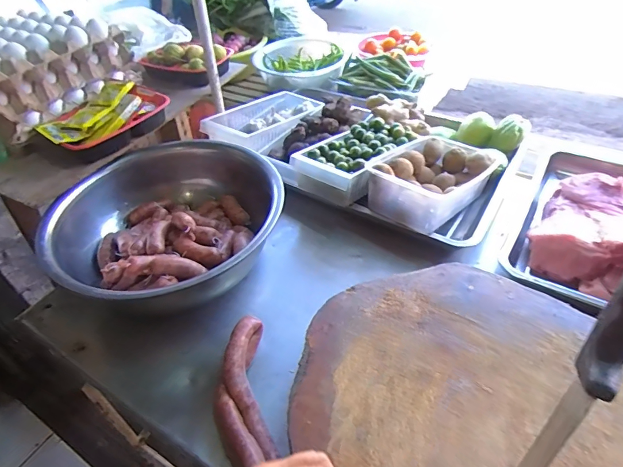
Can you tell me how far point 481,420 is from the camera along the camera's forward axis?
0.433 m

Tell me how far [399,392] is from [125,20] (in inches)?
42.45

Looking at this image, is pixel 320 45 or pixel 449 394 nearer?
pixel 449 394

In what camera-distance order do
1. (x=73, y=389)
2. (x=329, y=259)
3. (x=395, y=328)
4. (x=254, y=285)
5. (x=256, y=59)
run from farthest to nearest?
(x=73, y=389) > (x=256, y=59) > (x=329, y=259) > (x=254, y=285) > (x=395, y=328)

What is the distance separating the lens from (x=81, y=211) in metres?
0.693

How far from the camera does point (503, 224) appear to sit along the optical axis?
2.471 feet

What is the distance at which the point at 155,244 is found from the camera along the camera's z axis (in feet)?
2.057

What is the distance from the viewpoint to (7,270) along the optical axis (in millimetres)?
1762

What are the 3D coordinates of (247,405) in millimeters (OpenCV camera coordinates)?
(-80, 214, 509)

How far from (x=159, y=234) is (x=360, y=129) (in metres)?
0.442

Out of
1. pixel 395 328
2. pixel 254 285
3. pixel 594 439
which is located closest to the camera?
pixel 594 439

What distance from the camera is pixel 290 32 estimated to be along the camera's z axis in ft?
4.159

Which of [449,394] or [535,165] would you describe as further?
[535,165]

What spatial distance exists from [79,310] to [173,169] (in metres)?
0.304

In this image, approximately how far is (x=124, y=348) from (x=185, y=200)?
1.009 feet

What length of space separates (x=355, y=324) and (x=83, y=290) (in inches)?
13.64

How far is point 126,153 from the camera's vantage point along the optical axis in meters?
0.753

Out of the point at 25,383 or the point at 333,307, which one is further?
the point at 25,383

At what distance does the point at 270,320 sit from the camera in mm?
650

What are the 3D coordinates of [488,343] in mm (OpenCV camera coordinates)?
(207, 129, 495)

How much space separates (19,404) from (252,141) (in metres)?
1.121

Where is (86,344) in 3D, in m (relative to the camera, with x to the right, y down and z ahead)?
(-0.338, 0.168, 0.603)

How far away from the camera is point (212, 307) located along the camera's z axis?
62.5cm
